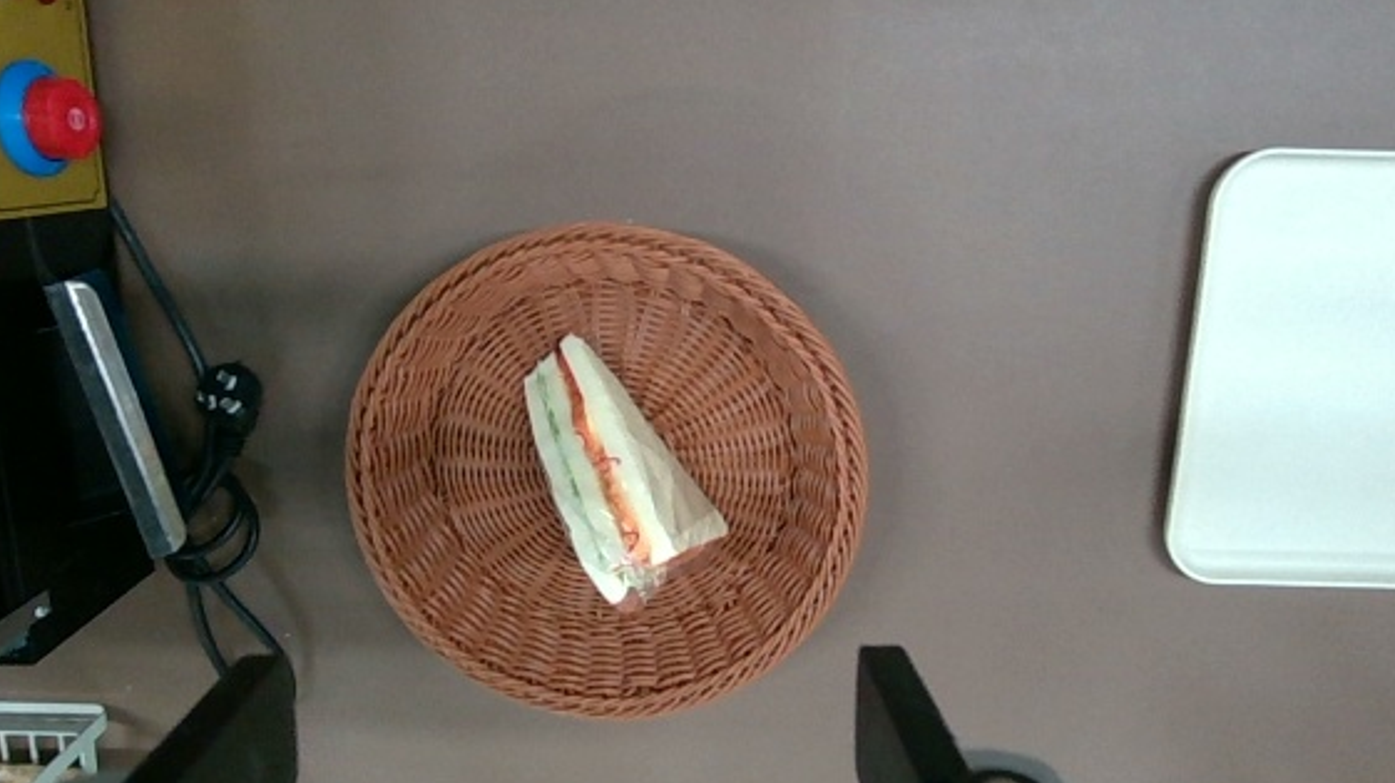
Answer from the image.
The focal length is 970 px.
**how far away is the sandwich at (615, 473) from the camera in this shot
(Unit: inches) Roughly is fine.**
Approximately 20in.

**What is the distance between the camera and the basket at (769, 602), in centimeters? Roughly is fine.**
Looks like 58cm.

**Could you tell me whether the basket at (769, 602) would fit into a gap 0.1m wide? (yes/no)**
no

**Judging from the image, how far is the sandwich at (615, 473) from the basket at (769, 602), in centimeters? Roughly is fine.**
Close to 15cm.

